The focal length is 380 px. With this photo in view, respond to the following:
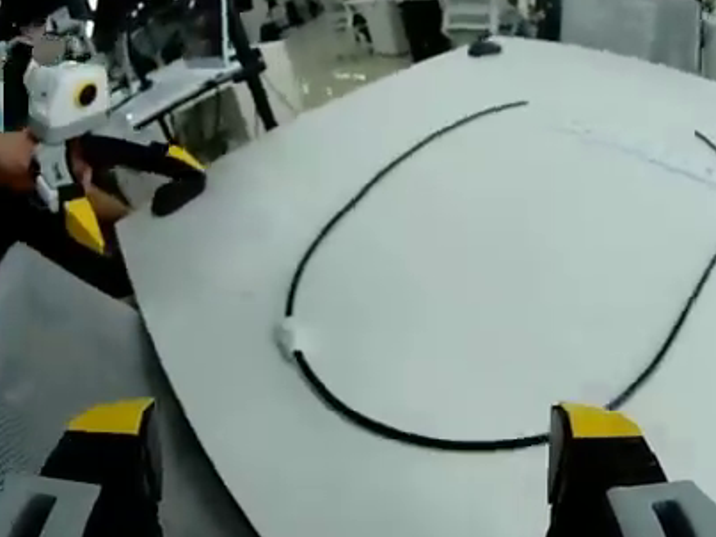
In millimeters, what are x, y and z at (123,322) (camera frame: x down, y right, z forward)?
(63, -241, 334)

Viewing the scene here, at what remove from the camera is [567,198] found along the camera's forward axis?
0.340 m

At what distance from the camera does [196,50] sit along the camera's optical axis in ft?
2.182

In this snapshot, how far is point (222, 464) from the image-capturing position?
0.225 meters

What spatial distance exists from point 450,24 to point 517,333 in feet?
10.075

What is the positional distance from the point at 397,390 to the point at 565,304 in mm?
141

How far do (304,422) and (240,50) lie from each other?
0.681m

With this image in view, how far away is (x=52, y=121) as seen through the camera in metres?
0.204

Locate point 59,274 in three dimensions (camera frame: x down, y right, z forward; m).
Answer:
(0.016, -0.295, 0.288)

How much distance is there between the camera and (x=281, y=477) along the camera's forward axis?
213 mm

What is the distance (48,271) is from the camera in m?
0.275

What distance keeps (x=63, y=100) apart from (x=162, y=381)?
0.257 metres

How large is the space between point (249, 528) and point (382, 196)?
353 millimetres

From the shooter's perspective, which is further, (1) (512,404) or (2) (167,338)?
(2) (167,338)

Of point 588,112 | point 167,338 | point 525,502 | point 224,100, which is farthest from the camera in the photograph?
point 224,100

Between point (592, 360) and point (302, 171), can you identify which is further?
point (302, 171)

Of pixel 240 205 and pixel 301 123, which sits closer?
pixel 240 205

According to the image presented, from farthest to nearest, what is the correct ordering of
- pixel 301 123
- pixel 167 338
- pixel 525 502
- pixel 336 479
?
pixel 301 123, pixel 167 338, pixel 336 479, pixel 525 502

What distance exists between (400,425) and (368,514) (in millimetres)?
62

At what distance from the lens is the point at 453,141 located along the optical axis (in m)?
0.479

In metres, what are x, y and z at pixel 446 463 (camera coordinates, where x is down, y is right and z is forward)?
(0.117, 0.053, 0.199)

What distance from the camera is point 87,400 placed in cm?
22.5

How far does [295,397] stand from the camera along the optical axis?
258mm
